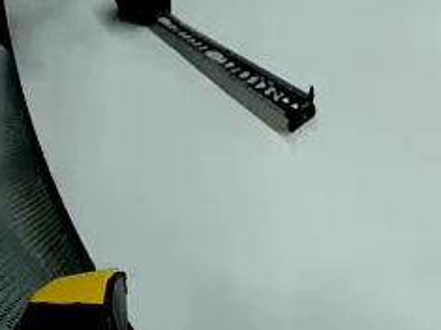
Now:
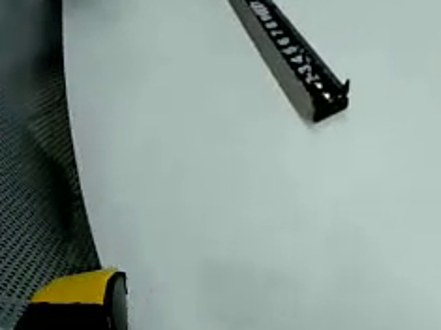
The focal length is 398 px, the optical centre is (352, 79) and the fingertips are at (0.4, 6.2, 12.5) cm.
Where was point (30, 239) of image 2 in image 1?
[18, 275]
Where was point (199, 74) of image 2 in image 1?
[172, 118]
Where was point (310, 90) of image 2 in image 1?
[281, 106]
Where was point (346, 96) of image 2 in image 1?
[312, 103]
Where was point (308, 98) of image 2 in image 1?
[281, 113]
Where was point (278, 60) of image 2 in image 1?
[243, 91]
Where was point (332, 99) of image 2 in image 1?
[300, 108]
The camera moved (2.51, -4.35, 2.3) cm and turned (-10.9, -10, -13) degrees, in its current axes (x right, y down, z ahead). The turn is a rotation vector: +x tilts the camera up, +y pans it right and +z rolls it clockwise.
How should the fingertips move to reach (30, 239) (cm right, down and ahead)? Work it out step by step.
Same point in image 1: (18, 275)
Lens distortion: too large to triangulate
Depth ≈ 15.6 cm
Right of the camera ≈ -18.1 cm
Down from the camera ≈ 9.0 cm
Offset = (right, down, depth) − fingertips = (-18.1, 9.0, 15.6) − (0.4, 6.2, 12.5) = (-18.5, 2.8, 3.1) cm
Between the fingers? no
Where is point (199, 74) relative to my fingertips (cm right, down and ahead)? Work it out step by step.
Same point in image 1: (172, 118)
Lens distortion: significant, but it mostly cancels in the depth
With the camera's turn undone = (172, 118) rotated by (10.9, 10, 13) degrees = (253, 11)
Shift in y = 11 − 74 = -63 px
Pixels from centre = 11 − 79 = -68 px
Depth = (focal length × move down − pixels from centre × move ahead) ÷ shift = (398 × (-4.35) − (-68) × 2.3) ÷ (-63) = (-1731.3 − (-156.4)) ÷ (-63) = -1574.9 ÷ (-63) = 25.0 cm
Right of the camera ≈ -10.1 cm
Down from the camera ≈ -0.4 cm
Offset = (right, down, depth) − fingertips = (-10.1, -0.4, 25.0) − (0.4, 6.2, 12.5) = (-10.5, -6.6, 12.5) cm
Between the fingers? no
